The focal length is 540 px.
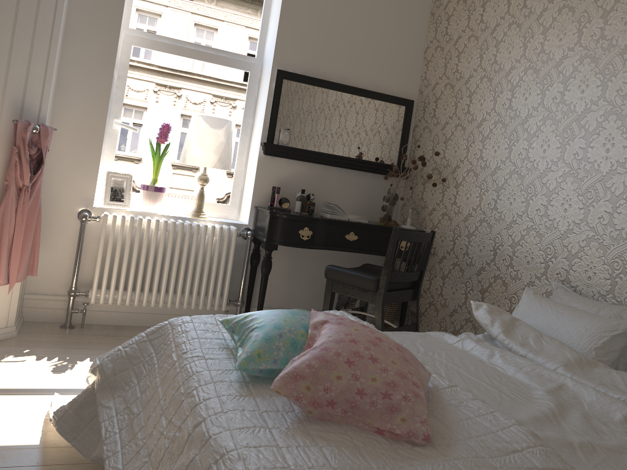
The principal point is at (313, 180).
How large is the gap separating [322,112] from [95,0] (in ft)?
5.08

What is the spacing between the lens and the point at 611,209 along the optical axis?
7.71ft

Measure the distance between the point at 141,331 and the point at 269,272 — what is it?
0.83m

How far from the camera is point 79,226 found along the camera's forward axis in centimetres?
317

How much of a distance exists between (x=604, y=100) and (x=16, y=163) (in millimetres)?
2789

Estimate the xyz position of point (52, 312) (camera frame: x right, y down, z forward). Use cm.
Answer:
(-151, 76, 313)

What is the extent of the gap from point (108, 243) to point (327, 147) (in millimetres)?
1530

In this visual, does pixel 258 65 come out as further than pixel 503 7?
Yes

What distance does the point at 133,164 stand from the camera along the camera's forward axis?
3.51 m

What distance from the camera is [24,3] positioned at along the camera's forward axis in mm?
2630

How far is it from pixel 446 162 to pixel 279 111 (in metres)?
1.14

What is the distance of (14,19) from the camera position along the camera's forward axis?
2597mm

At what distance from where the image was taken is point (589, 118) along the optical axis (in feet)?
8.29

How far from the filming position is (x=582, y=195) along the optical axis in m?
2.50

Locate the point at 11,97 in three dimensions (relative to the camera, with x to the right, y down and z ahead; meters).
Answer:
(-1.47, -0.40, 2.63)

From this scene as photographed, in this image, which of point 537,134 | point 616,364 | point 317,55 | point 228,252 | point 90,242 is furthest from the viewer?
point 317,55

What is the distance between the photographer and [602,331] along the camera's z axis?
1968mm

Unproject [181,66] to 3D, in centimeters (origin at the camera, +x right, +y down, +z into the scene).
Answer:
(-88, -76, 359)

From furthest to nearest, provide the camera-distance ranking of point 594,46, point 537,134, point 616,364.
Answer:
point 537,134 → point 594,46 → point 616,364

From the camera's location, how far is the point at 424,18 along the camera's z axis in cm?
396

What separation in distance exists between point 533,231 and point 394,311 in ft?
3.87

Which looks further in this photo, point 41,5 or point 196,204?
point 196,204

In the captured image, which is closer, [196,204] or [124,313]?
[124,313]
